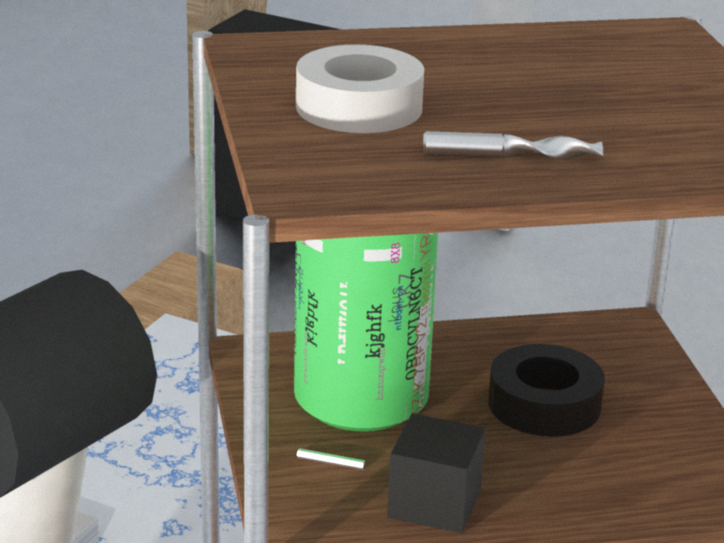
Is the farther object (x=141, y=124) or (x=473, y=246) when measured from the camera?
(x=141, y=124)

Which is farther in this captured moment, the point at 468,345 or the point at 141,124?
the point at 141,124

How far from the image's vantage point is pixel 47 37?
413.3 centimetres

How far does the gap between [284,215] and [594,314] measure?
331 mm

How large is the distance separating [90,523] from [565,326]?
20.34 inches

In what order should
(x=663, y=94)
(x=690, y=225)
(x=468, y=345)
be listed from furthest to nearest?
(x=690, y=225)
(x=468, y=345)
(x=663, y=94)

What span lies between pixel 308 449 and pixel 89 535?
0.530 m

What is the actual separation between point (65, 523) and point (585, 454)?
10.29 inches

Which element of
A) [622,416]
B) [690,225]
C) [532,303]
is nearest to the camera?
[622,416]

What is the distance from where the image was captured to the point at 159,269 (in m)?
2.267

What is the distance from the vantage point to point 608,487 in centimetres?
78.0

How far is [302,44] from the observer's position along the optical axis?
0.801 metres

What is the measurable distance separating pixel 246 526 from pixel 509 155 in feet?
0.627

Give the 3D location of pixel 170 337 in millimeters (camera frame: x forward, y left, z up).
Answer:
(1576, 182, -63)

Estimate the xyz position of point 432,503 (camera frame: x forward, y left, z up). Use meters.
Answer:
(0.742, -0.032, -0.104)

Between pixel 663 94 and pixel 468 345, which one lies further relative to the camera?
pixel 468 345

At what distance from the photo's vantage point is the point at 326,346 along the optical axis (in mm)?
791

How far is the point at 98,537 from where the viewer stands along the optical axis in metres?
1.295

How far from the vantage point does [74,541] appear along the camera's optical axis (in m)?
1.263

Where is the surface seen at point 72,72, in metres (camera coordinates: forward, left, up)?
(3.931, 0.690, 0.473)

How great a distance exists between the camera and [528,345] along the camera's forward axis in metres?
0.855

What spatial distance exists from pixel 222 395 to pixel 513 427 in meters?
0.149

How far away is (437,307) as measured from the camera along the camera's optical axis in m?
2.992
